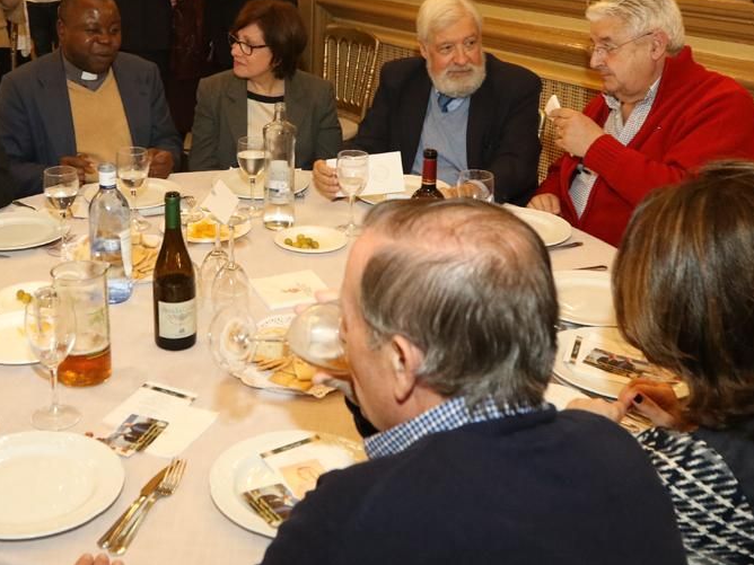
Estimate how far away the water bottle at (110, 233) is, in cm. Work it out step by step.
Edge pixels: (107, 162), (112, 303)
Actual size ~ 32.2 cm
Apparent size = sqrt((112 - 107)**2 + (303 - 162)**2) = 141 px
Focal length ~ 960 px
Distance from the camera = focal length * actual size / apparent size = 960 * 32.2 / 141 = 219.2 cm
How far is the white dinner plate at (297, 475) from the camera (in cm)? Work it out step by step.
Edge pixels: (238, 527), (341, 437)
Actual size ~ 21.1 cm
Apparent size = sqrt((341 - 238)**2 + (527 - 437)**2) = 137 px
Distance from the camera = focal length * actual size / apparent size = 960 * 21.1 / 137 = 147.9 cm
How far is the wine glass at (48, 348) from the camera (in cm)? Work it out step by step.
Edge pixels: (46, 287), (56, 429)
Actual size ~ 24.1 cm
Apparent size = sqrt((56 - 46)**2 + (429 - 287)**2) = 142 px
Distance from the camera = focal length * actual size / apparent size = 960 * 24.1 / 142 = 162.9 cm
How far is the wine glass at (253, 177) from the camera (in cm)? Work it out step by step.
Edge pixels: (256, 142), (251, 211)
Actual size ~ 19.0 cm
Apparent size = sqrt((256 - 251)**2 + (211 - 142)**2) = 69 px
Distance from the camera = focal length * actual size / apparent size = 960 * 19.0 / 69 = 264.3 cm
